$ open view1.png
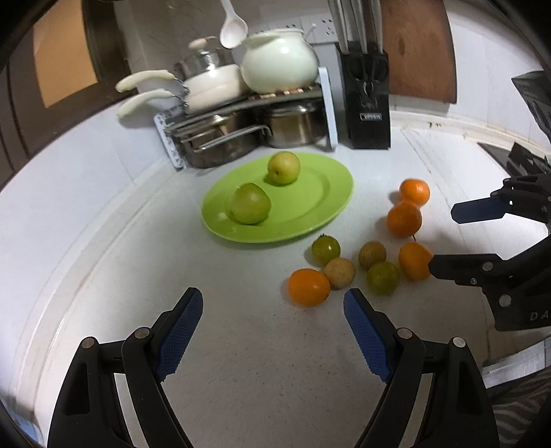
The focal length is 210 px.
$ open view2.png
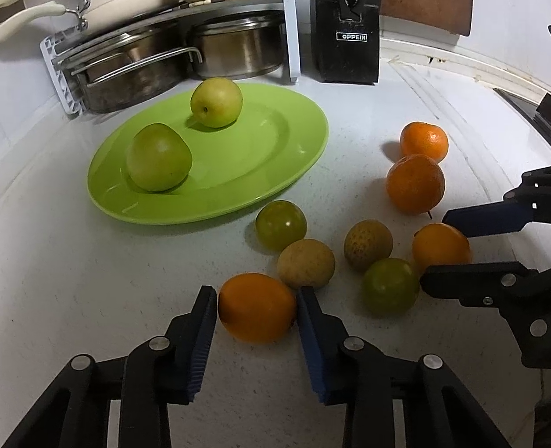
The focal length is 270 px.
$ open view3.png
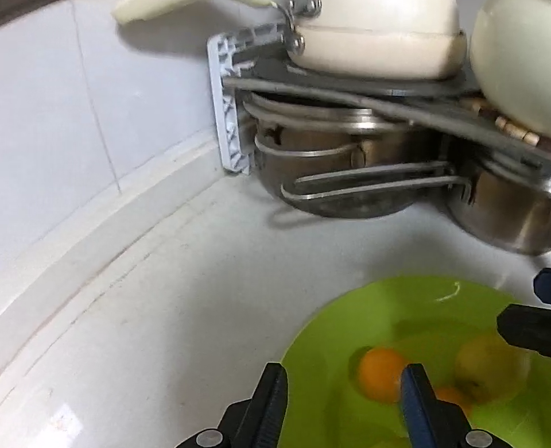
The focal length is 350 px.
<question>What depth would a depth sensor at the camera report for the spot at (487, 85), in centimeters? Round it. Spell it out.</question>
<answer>Twenty-one centimetres</answer>
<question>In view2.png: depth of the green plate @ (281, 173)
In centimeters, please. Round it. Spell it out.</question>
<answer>Eighteen centimetres</answer>
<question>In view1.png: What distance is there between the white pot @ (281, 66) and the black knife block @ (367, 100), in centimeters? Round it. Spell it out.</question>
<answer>Seventeen centimetres</answer>
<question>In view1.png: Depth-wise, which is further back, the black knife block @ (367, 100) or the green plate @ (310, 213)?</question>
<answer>The black knife block</answer>
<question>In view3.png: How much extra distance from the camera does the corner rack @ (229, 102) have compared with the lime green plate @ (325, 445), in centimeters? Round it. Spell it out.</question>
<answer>Eighteen centimetres</answer>
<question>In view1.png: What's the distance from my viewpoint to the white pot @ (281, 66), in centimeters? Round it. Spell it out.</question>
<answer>Twenty-eight centimetres</answer>
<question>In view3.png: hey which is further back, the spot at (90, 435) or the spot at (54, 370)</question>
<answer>The spot at (54, 370)</answer>
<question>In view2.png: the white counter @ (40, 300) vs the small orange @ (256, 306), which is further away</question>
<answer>The white counter</answer>
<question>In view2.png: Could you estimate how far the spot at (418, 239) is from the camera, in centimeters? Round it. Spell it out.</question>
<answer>Thirteen centimetres</answer>
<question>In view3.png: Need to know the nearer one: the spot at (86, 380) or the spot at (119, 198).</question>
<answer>The spot at (86, 380)</answer>
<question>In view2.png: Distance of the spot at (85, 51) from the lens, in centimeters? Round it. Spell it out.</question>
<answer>Twenty-five centimetres</answer>
